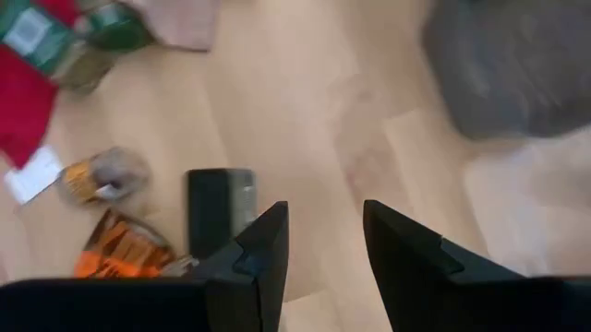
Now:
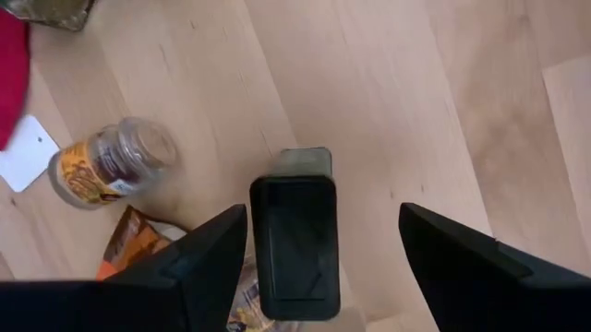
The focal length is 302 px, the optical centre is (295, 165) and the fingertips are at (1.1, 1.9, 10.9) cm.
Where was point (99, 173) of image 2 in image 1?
[93, 181]
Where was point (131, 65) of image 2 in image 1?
[123, 115]
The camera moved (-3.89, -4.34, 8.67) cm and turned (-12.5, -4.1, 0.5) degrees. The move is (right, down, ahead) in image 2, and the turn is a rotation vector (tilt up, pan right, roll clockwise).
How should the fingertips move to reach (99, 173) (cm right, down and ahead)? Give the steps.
Same point in image 1: (93, 181)
Lens distortion: small
With the camera's turn undone = (93, 181) rotated by (12.5, 4.1, -0.5) degrees = (121, 117)
Disparity in y = 117 - 173 = -56 px
Pixels from centre = 117 - 165 = -48 px
Depth = (focal length * move down - pixels from centre * move ahead) / disparity = (302 * (-4.34) - (-48) * 8.67) / (-56) = (-1310.68 - (-416.16)) / (-56) = -894.52 / (-56) = 16.0 cm
Right of the camera = (x - centre x) * depth / focal length = (99 - 295) * 16.0 / 302 = -10.4 cm
Down from the camera = (y - centre y) * depth / focal length = (173 - 165) * 16.0 / 302 = 0.4 cm
Offset = (right, down, depth) - fingertips = (-10.4, 0.4, 16.0) - (1.1, 1.9, 10.9) = (-11.5, -1.5, 5.1) cm
Is that point where the fingertips would close? no
